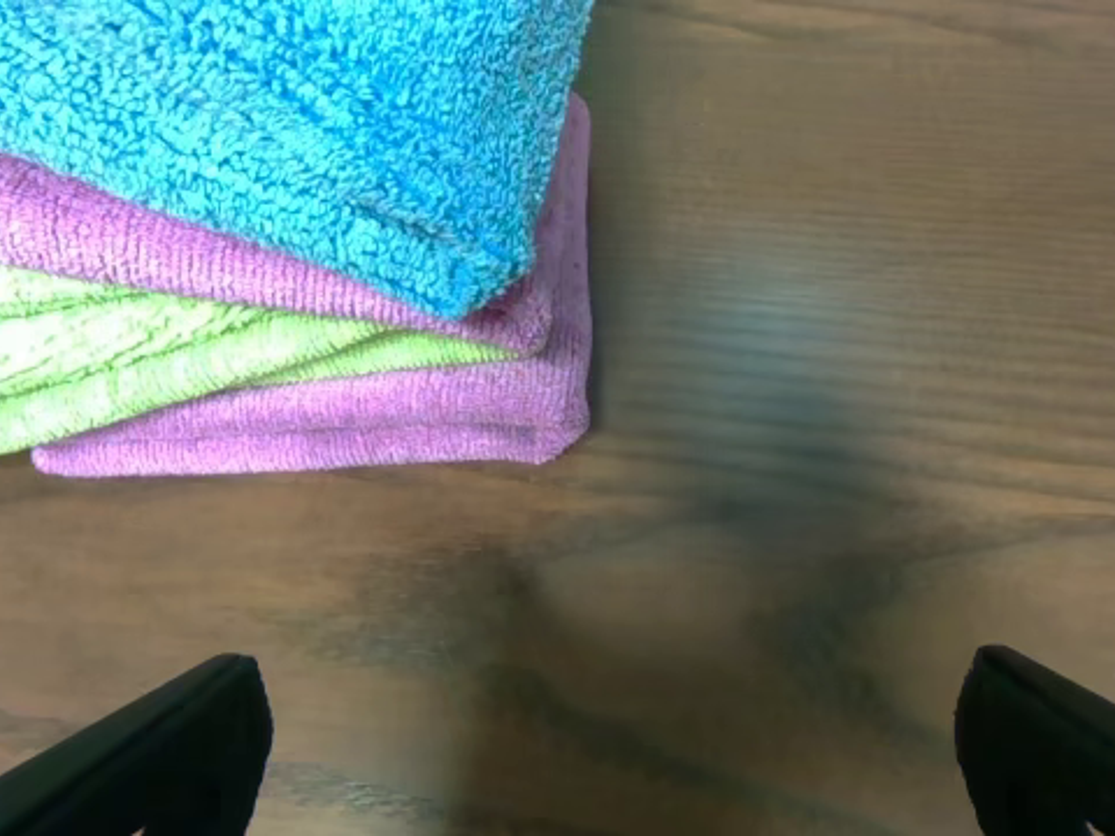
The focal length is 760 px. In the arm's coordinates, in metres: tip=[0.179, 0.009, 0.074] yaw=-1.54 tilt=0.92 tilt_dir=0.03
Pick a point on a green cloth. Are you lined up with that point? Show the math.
Green cloth: at (12, 356)
Where the gripper would land, going straight down: (592, 734)
Error right in the image: about -0.126 m
Error up in the image: about 0.070 m
Image right, in the arm's axes = (cos(yaw), sin(yaw)) = (cos(-1.54), sin(-1.54)) = (0.031, -1.000)
Image up, in the arm's axes = (-sin(yaw), cos(yaw)) = (1.000, 0.031)
Move = error right * image right + error up * image up = -0.126 * (0.031, -1.000) + 0.070 * (1.000, 0.031) = (0.066, 0.128) m
Target = tip + move = (0.179, 0.009) + (0.066, 0.128) = (0.245, 0.137) m
Length of the move = sqrt(0.066^2 + 0.128^2) = 0.144 m
Lined up (within 0.02 m)? 0.144 >= 0.02, so no
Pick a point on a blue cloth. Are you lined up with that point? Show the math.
Blue cloth: at (331, 126)
Where the gripper would land, going straight down: (592, 734)
Error right in the image: about -0.037 m
Error up in the image: about 0.070 m
Image right, in the arm's axes = (cos(yaw), sin(yaw)) = (cos(-1.54), sin(-1.54)) = (0.031, -1.000)
Image up, in the arm's axes = (-sin(yaw), cos(yaw)) = (1.000, 0.031)
Move = error right * image right + error up * image up = -0.037 * (0.031, -1.000) + 0.070 * (1.000, 0.031) = (0.069, 0.039) m
Target = tip + move = (0.179, 0.009) + (0.069, 0.039) = (0.248, 0.048) m
Length of the move = sqrt(0.069^2 + 0.039^2) = 0.079 m
Lined up (within 0.02 m)? 0.079 >= 0.02, so no
